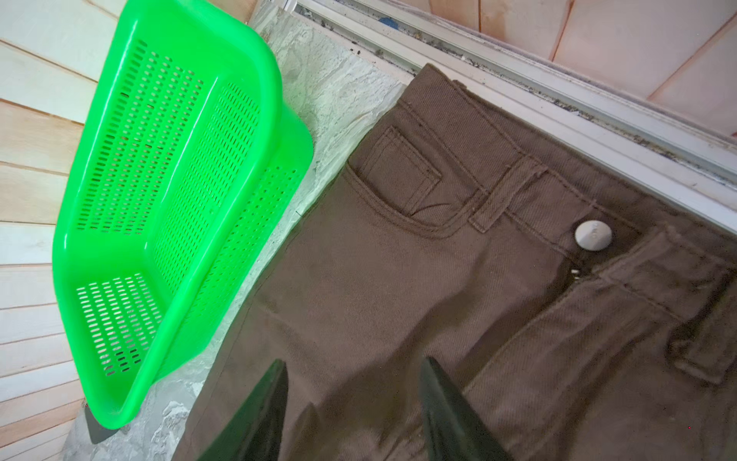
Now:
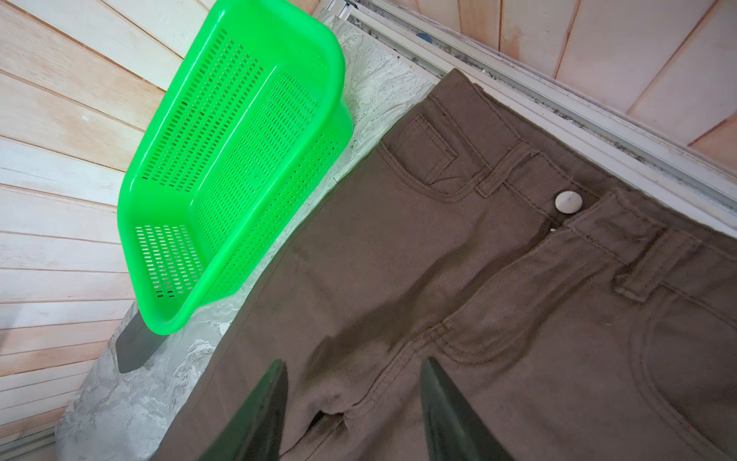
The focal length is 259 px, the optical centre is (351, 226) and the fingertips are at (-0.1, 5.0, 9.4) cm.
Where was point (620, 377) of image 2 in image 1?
out of view
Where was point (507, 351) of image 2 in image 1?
[534, 460]
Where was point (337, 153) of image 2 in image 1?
[299, 178]
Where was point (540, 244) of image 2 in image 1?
[561, 298]
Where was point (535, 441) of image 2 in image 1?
out of view
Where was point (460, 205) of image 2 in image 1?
[451, 242]
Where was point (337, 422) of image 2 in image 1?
out of view
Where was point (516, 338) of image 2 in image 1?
[544, 440]
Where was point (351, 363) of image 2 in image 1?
[337, 454]
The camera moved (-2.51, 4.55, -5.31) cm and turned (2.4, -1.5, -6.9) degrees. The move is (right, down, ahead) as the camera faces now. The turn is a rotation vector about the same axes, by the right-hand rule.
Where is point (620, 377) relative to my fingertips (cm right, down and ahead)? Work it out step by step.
In image 1: out of view, so can't triangulate
Depth: about 16.5 cm
Right of the camera: about 17.2 cm
Down from the camera: about 9.0 cm
From the fingertips = (right, down, depth) - fingertips = (17.2, 9.0, 16.5) - (-0.1, 5.0, 9.4) = (17.3, 4.0, 7.1) cm
Would the fingertips close on that exact spot? no
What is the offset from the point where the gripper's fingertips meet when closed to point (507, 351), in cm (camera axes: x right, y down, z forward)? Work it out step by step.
In image 1: (534, 460)
Lens distortion: small
Without the rotation = (534, 460) rotated by (-2.4, 1.5, 6.9) degrees = (520, 507)
Disparity in y = 507 - 351 = 156 px
Pixels from centre = 507 - 226 = 281 px
Depth = (focal length * move down - pixels from centre * move ahead) / disparity = (259 * 4.55 - 281 * (-5.31)) / 156 = (1178.45 - (-1492.11)) / 156 = 2670.56 / 156 = 17.1 cm
Right of the camera: about 10.4 cm
Down from the camera: about 7.7 cm
From the fingertips = (right, down, depth) - fingertips = (10.4, 7.7, 17.1) - (-0.1, 5.0, 9.4) = (10.5, 2.7, 7.7) cm
Would the fingertips close on that exact spot? no
